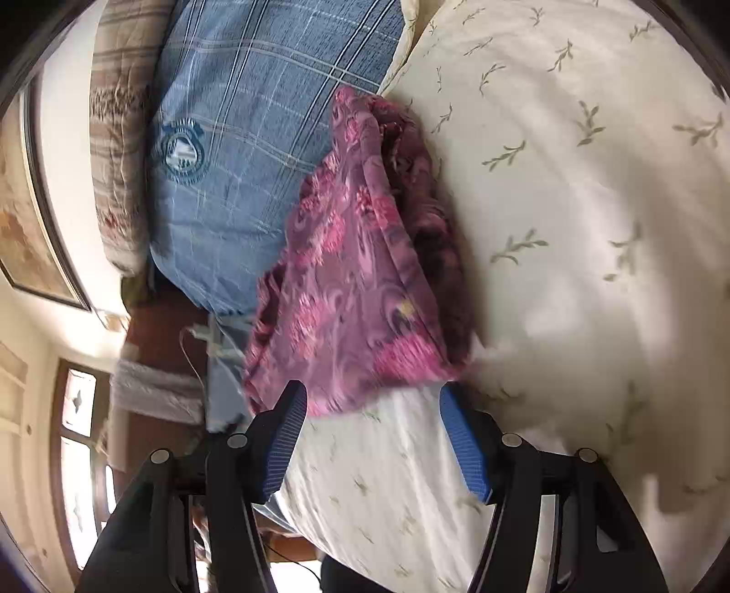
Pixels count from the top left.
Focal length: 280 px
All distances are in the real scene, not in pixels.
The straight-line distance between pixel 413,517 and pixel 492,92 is 236 millimetres.
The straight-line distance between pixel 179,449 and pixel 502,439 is 923 millimetres.
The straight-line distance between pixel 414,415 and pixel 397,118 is 202 millimetres.
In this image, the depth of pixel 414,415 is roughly 141 millimetres.
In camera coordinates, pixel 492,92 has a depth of 105 millimetres.
